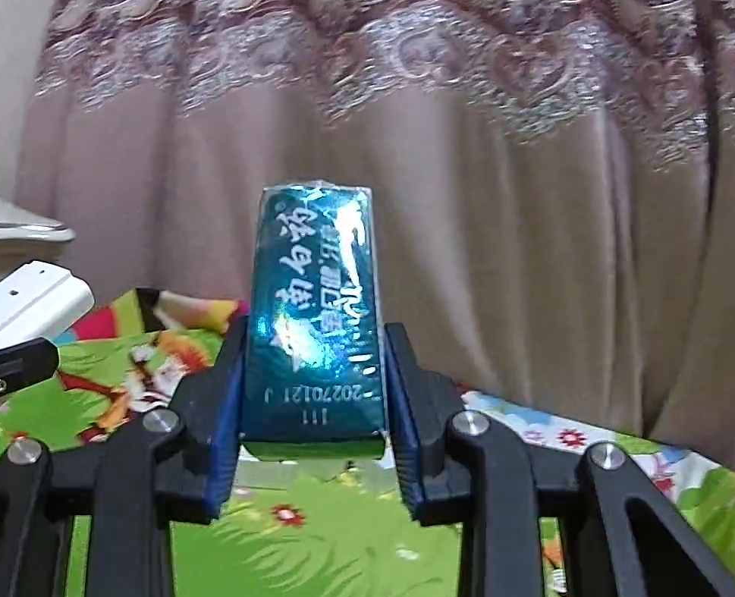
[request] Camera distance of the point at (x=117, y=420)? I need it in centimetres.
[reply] roughly 50.1 cm
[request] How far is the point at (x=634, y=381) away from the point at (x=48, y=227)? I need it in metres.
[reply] roughly 0.918 m
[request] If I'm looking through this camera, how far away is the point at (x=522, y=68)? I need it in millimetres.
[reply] roughly 542 mm
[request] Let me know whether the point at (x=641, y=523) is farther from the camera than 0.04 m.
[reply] yes
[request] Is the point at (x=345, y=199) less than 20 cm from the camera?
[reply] yes
